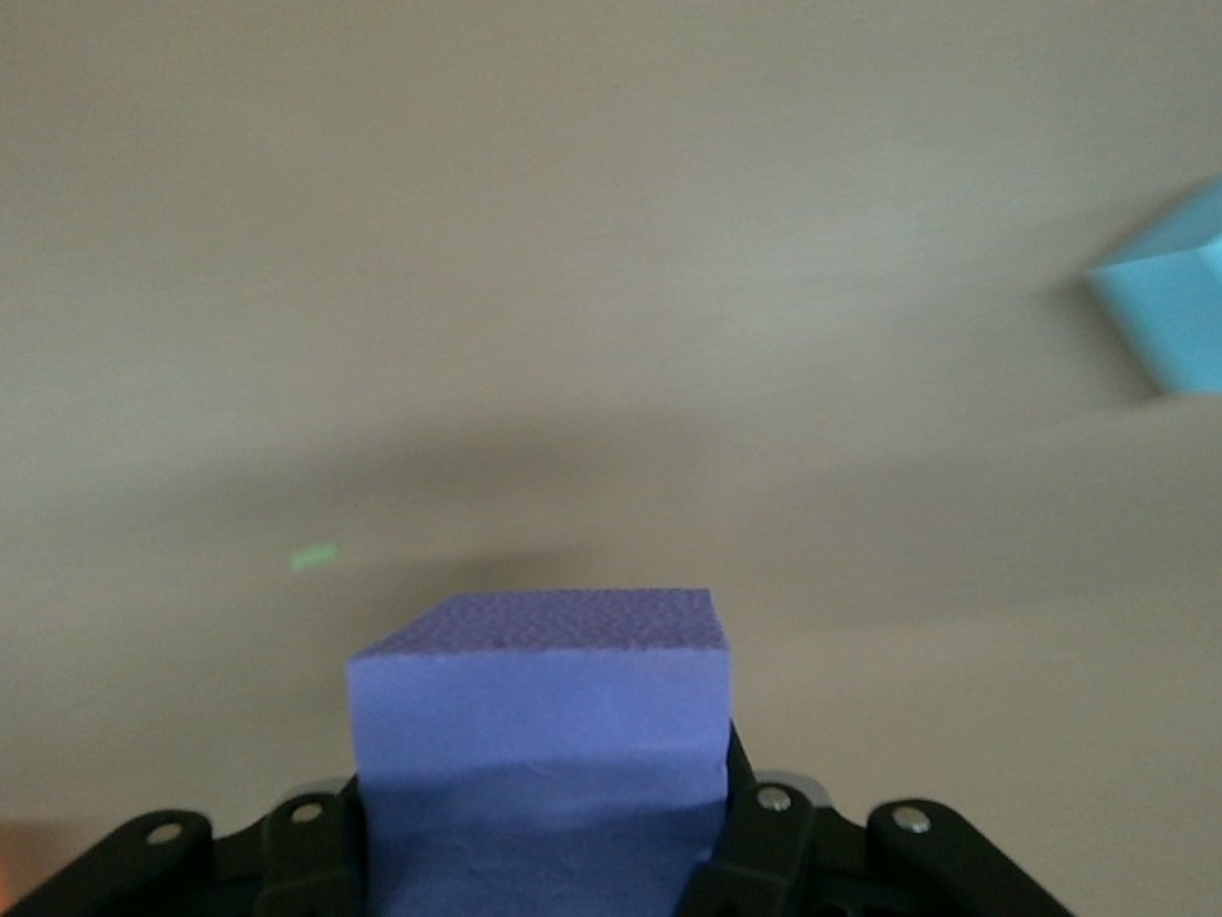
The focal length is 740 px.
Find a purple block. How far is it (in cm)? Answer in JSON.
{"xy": [541, 734], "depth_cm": 11.1}
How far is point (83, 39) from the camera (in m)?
0.274
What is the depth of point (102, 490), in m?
0.298
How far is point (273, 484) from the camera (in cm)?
29.7
